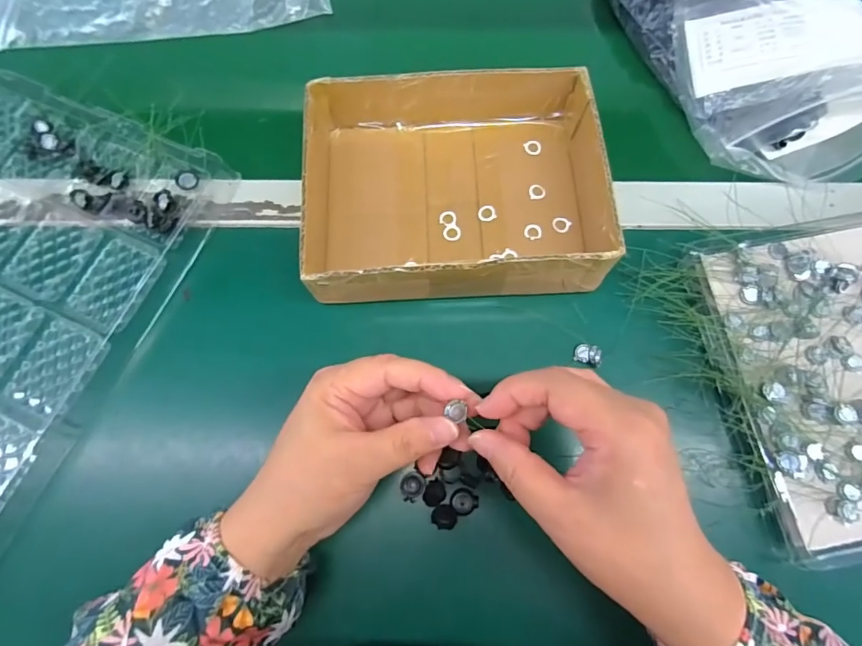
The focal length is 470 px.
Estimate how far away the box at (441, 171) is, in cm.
34.2
